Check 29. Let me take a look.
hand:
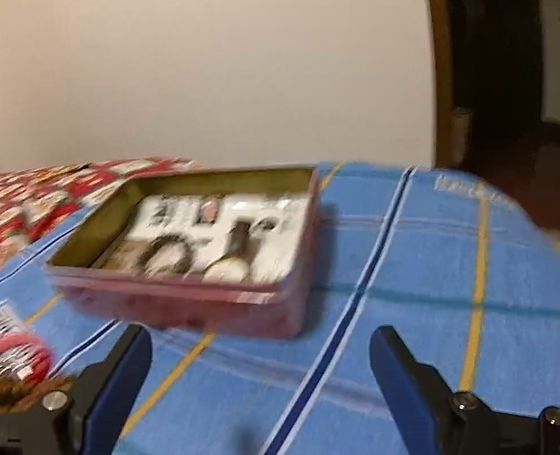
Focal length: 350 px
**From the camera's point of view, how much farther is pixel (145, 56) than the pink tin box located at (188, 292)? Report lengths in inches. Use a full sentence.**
The front-to-back separation from the pink tin box located at (188, 292) back to pixel (145, 56) is 46.1 inches.

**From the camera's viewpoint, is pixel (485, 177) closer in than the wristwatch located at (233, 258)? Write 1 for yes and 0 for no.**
0

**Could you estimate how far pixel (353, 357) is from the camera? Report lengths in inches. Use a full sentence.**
Pixel (353, 357) sits 7.1 inches from the camera.

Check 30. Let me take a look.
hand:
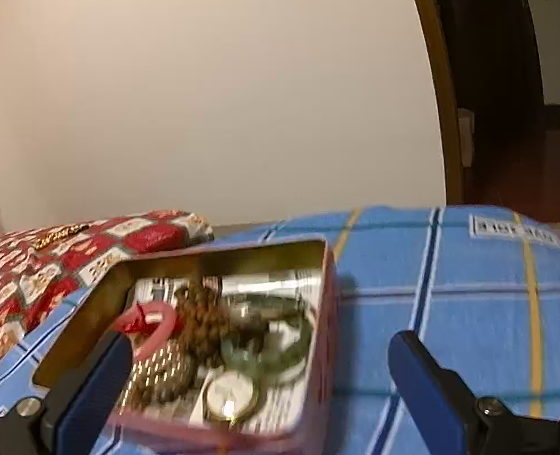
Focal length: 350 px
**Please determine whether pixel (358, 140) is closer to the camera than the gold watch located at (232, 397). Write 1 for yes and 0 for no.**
0

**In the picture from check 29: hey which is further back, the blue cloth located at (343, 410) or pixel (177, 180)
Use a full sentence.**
Of the blue cloth located at (343, 410) and pixel (177, 180), the camera is farther from pixel (177, 180).

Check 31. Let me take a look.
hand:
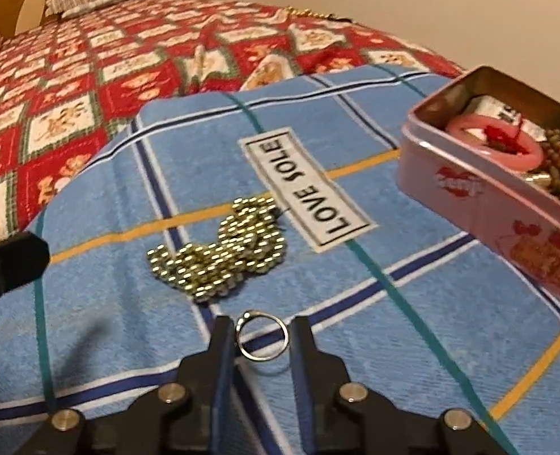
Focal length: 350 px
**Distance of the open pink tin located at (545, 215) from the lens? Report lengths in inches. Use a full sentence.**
The open pink tin located at (545, 215) sits 5.2 inches from the camera.

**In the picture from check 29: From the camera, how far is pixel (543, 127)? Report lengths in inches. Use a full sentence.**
Measured from the camera, pixel (543, 127) is 82.9 inches away.

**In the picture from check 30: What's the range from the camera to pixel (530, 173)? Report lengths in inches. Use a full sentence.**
The distance from the camera to pixel (530, 173) is 65.2 inches.

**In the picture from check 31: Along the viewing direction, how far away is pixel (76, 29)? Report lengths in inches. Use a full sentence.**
Pixel (76, 29) sits 35.1 inches from the camera.

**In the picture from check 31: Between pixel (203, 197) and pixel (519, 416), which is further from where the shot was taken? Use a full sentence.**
Comparing pixel (519, 416) with pixel (203, 197), the object at greater depth is pixel (203, 197).

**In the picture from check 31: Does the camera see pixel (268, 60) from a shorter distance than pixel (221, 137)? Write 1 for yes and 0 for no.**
0

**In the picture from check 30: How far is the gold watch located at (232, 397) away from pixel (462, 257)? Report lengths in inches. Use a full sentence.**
The distance separating the gold watch located at (232, 397) and pixel (462, 257) is roughly 7.4 inches.

